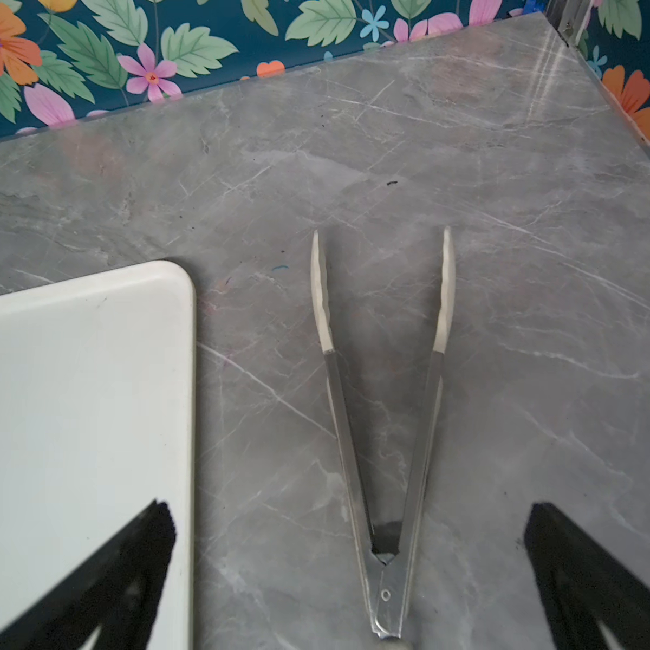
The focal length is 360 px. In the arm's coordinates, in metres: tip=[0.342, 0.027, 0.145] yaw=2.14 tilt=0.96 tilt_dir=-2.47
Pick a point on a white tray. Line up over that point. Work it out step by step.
White tray: at (39, 436)
Spot straight below the gripper: (376, 520)
Error right in the picture ≈ -0.230 m
Error up in the picture ≈ 0.049 m
Picture right, in the arm's axes = (cos(yaw), sin(yaw)) = (cos(2.14), sin(2.14)) = (-0.539, 0.842)
Picture up, in the arm's axes = (-sin(yaw), cos(yaw)) = (-0.842, -0.539)
Move = error right · picture right + error up · picture up = -0.230 · (-0.539, 0.842) + 0.049 · (-0.842, -0.539) = (0.083, -0.220) m
Target = tip + move = (0.342, 0.027) + (0.083, -0.220) = (0.425, -0.193) m
Distance to move = √(0.083² + (-0.220)²) = 0.235 m
Lined up before moving (within 0.02 m)? 0.235 ≥ 0.02, so no
